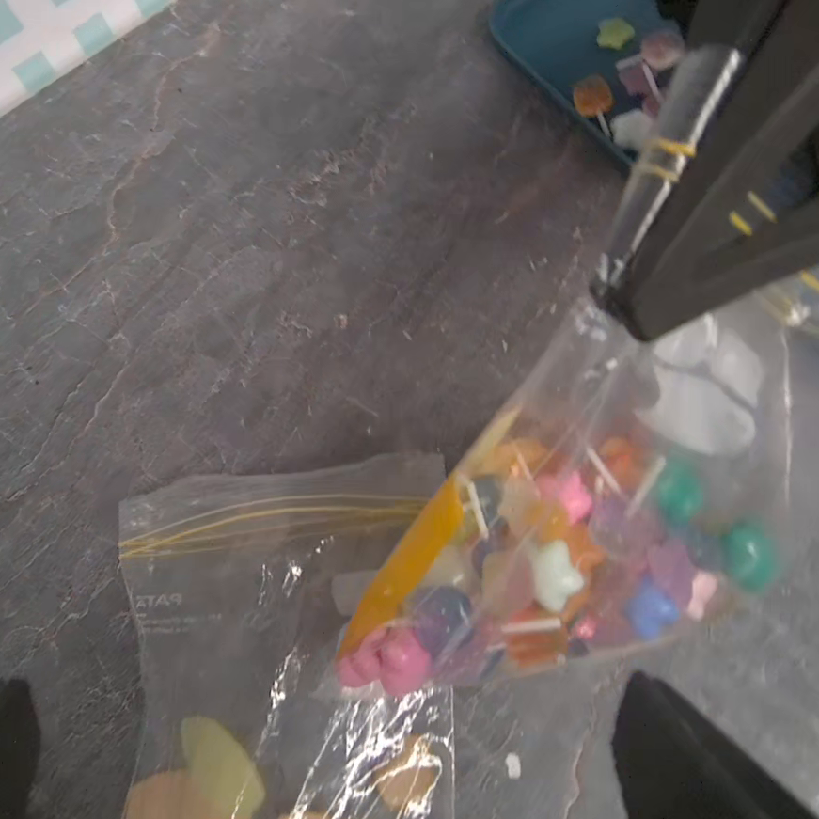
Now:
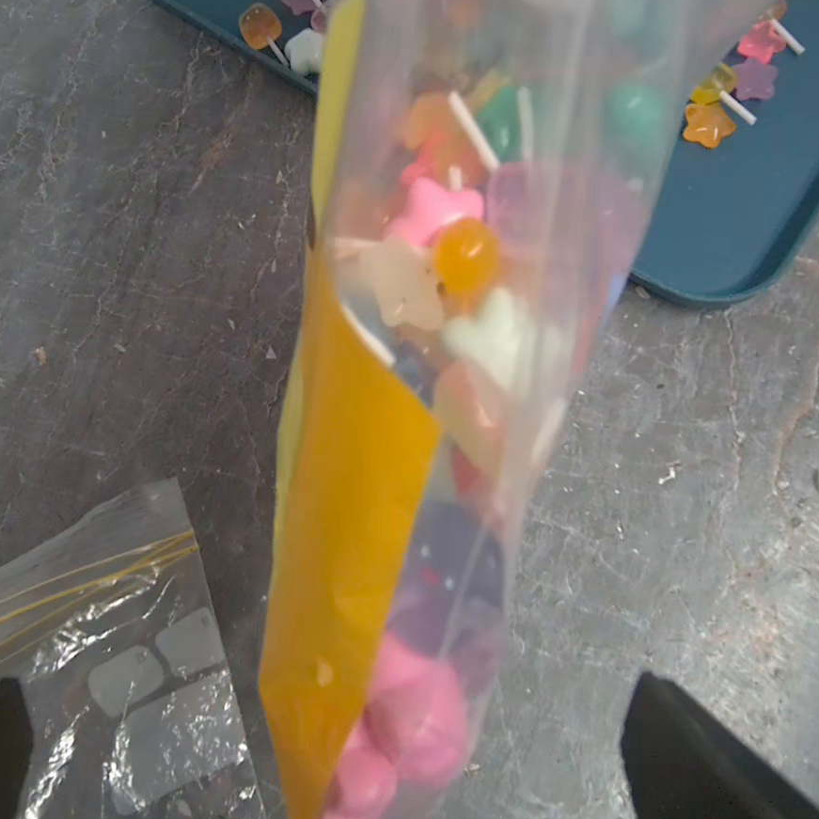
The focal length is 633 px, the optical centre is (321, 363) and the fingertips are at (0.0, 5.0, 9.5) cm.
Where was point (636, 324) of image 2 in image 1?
out of view
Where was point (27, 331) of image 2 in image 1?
[336, 298]
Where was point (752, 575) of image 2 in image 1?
out of view
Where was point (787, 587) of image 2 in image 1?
out of view
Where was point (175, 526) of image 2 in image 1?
[423, 491]
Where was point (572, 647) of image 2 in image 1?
[752, 726]
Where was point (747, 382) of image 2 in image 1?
out of view
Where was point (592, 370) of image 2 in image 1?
out of view
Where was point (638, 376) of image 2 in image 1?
out of view
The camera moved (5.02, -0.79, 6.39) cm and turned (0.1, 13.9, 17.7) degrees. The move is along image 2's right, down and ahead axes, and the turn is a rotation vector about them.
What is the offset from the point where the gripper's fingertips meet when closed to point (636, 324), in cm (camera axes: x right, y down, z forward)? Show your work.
Same point in image 1: out of view, so can't triangulate
Depth ≈ 26.7 cm
Right of the camera = (x − centre x) × depth / focal length = (636 − 321) × 26.7 / 633 = 13.3 cm
Down from the camera = (y − centre y) × depth / focal length = (324 − 363) × 26.7 / 633 = -1.6 cm
Offset = (right, down, depth) − fingertips = (13.3, -1.6, 26.7) − (0.0, 5.0, 9.5) = (13.3, -6.6, 17.2) cm
Is that point where the fingertips would close? no
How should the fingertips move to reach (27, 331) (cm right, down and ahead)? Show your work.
Same point in image 1: (336, 298)
Lens distortion: small
Corrected for the turn = (336, 298) rotated by (-0.1, -13.9, -17.7) degrees = (161, 320)
Disparity in x = 161 − 27 = 134 px
Pixels from centre = 161 − 321 = -160 px
Depth = (focal length × move right − pixels from centre × move ahead) / disparity = (633 × 5.02 − (-160) × 6.39) / 134 = (3177.66 − (-1022.4)) / 134 = 4200.06 / 134 = 31.3 cm
Right of the camera = (x − centre x) × depth / focal length = (27 − 321) × 31.3 / 633 = -14.5 cm
Down from the camera = (y − centre y) × depth / focal length = (331 − 363) × 31.3 / 633 = -1.6 cm
Offset = (right, down, depth) − fingertips = (-14.5, -1.6, 31.3) − (0.0, 5.0, 9.5) = (-14.5, -6.6, 21.8) cm
Is that point where the fingertips would close? no
